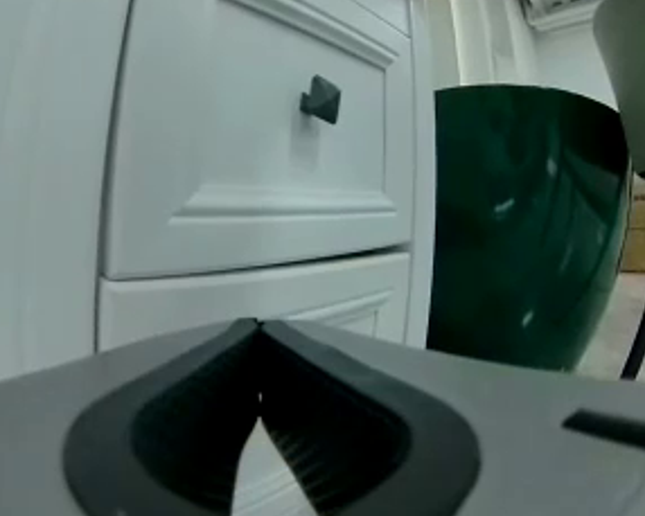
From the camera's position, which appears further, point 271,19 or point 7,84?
point 271,19

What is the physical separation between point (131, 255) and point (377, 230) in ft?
0.711

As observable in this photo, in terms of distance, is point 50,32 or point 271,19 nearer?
point 50,32

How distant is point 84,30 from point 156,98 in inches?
2.03

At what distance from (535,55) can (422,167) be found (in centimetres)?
433.8

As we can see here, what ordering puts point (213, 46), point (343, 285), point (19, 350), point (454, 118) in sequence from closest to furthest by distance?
point (19, 350) < point (213, 46) < point (343, 285) < point (454, 118)

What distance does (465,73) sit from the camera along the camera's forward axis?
2.019 meters

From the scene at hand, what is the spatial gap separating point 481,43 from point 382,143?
232.0 centimetres

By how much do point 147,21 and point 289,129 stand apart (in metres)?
0.121

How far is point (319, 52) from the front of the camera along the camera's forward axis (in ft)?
0.774

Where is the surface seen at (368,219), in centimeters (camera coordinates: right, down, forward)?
(4.1, -3.3, 30.3)

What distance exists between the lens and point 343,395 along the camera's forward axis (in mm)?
82

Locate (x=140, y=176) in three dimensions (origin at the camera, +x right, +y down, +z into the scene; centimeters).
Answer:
(-9.1, -3.8, 15.2)

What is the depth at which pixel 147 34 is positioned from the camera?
13.5cm

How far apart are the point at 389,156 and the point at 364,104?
0.058m

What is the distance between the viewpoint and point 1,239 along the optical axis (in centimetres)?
11.1

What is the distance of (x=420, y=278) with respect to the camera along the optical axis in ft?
1.274

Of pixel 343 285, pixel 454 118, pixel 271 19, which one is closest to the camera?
pixel 271 19

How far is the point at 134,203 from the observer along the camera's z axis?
15.2 cm

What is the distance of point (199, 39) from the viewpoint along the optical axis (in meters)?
0.158

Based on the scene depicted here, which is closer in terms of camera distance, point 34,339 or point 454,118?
point 34,339

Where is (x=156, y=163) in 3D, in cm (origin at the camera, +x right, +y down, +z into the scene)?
(-8.5, -4.6, 15.7)

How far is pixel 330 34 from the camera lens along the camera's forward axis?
0.237 metres
